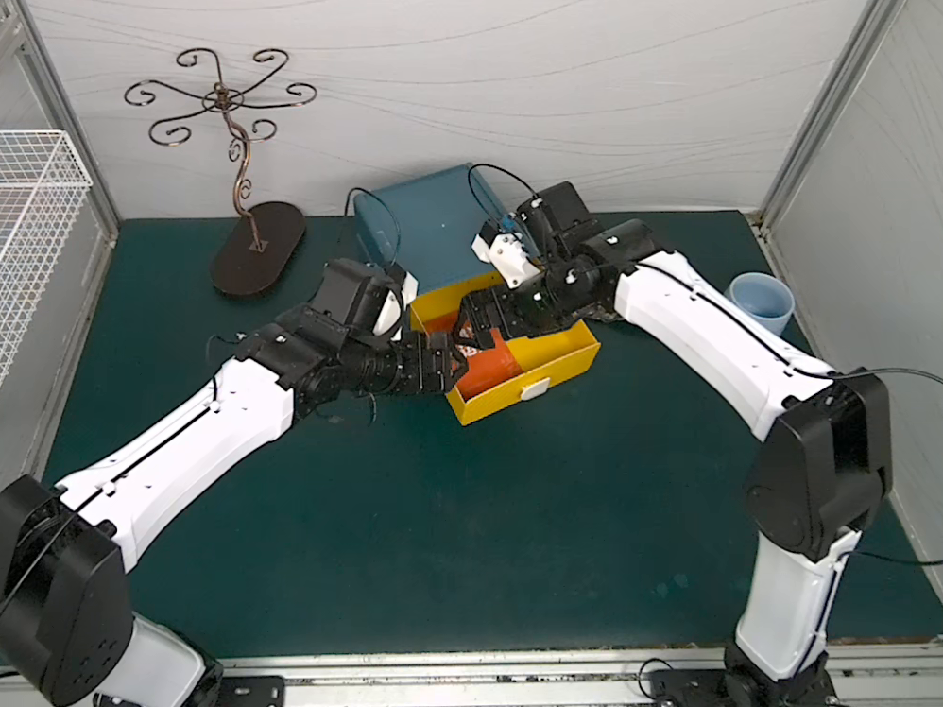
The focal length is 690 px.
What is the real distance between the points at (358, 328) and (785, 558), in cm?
40.2
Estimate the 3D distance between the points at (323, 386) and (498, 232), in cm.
31.4
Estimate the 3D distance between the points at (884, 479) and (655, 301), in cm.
21.2
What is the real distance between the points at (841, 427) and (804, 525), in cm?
8.8
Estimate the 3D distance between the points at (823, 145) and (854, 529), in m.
0.774
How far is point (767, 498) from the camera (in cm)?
52.7
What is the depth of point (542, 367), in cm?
79.2
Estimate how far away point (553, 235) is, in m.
0.700
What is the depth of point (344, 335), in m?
0.629
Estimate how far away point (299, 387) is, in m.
0.573
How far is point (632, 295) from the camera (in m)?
0.611
